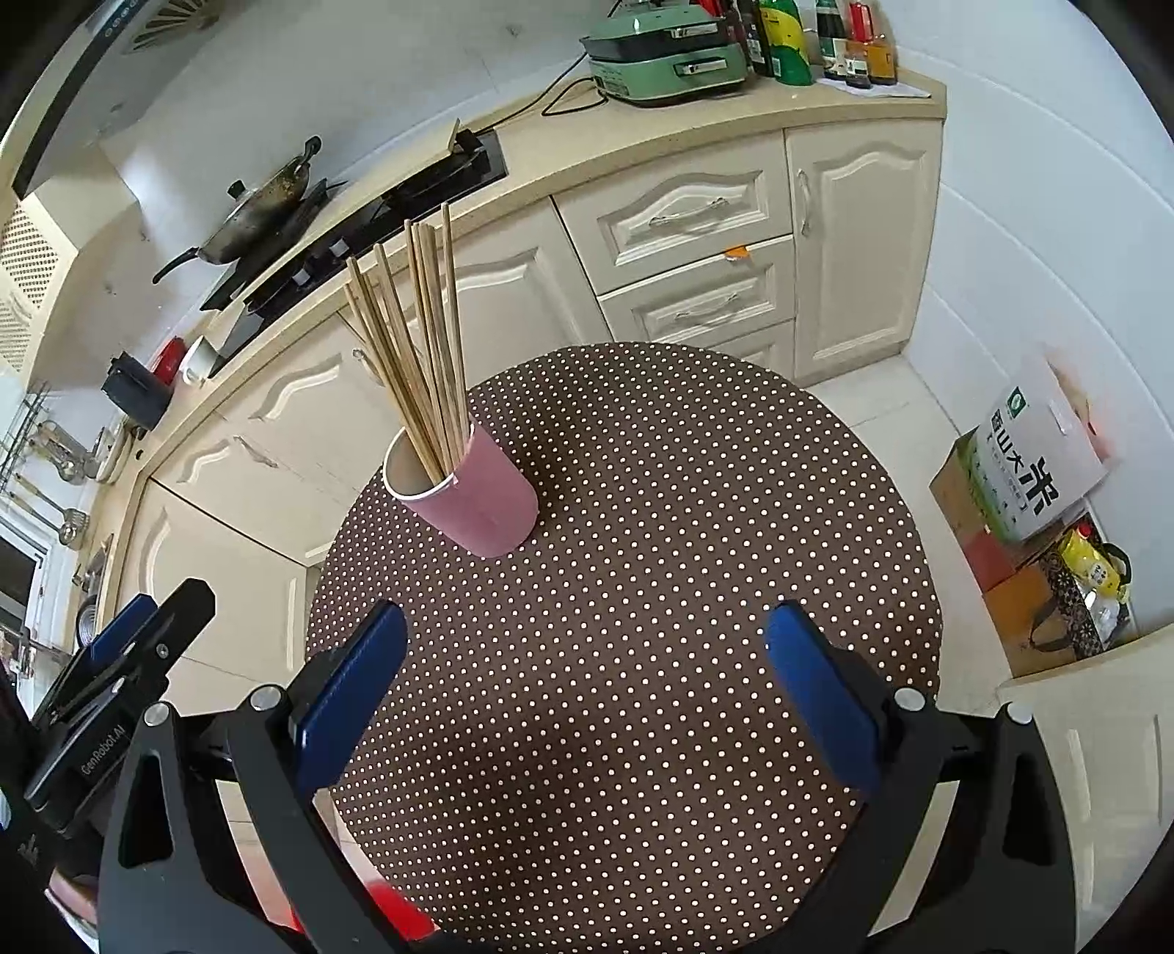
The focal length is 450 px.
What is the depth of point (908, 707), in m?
0.063
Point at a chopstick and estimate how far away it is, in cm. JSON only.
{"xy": [425, 389], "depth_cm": 31.1}
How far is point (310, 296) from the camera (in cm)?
64.1
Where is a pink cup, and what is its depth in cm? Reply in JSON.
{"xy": [486, 508], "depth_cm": 31.6}
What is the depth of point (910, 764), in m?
0.050
